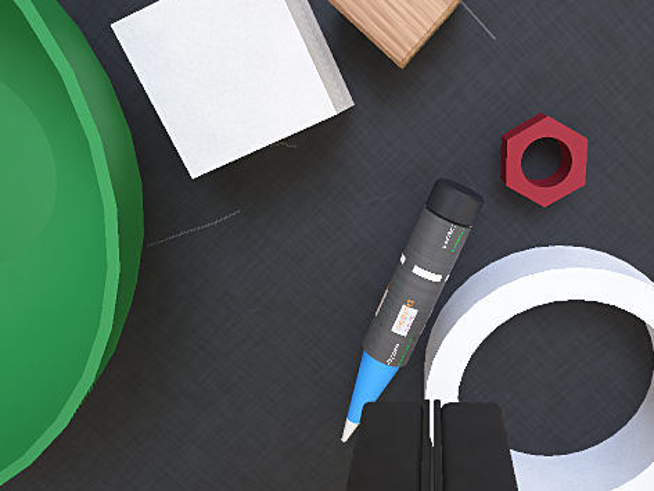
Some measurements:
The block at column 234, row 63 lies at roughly 154 mm from the camera.
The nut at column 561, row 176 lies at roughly 181 mm from the camera.
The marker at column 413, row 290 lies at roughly 192 mm from the camera.
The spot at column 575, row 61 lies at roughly 179 mm from the camera.
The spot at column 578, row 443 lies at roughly 219 mm from the camera.
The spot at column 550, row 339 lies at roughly 208 mm from the camera.
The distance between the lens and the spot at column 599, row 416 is 215 mm.
